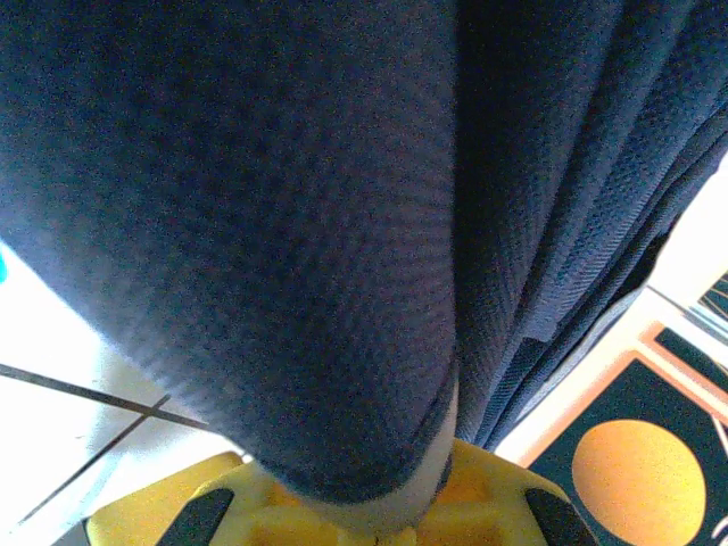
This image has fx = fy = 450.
Could you tell me how far apart the spot at (139, 441) and the spot at (683, 264) really are (mm)?
Answer:
Roughly 762 mm.
In this picture, how far from the camera is the spot at (21, 313) (mm)?
Answer:
Roughly 121 mm.
Need depth of the spot at (683, 264) from the camera. Give it in mm.
Answer:
Roughly 675 mm.
Given the spot at (617, 523) and the spot at (139, 441), return the one farther from the camera.
Answer:
The spot at (617, 523).
